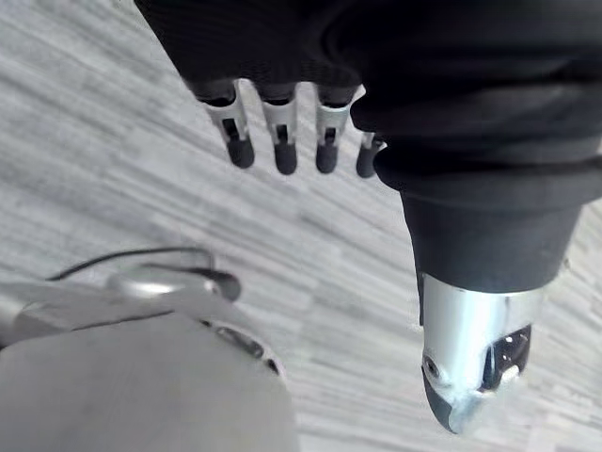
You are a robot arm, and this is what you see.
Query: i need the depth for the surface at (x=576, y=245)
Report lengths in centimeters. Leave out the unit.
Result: 110.5
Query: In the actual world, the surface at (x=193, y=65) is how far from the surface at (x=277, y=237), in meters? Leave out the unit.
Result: 0.524
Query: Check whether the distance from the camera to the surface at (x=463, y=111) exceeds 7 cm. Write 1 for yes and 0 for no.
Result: 0
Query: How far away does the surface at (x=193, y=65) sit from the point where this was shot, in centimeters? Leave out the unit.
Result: 8.4
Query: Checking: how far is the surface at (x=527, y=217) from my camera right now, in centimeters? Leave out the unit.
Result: 6.1
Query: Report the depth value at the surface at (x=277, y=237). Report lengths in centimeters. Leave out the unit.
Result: 60.4
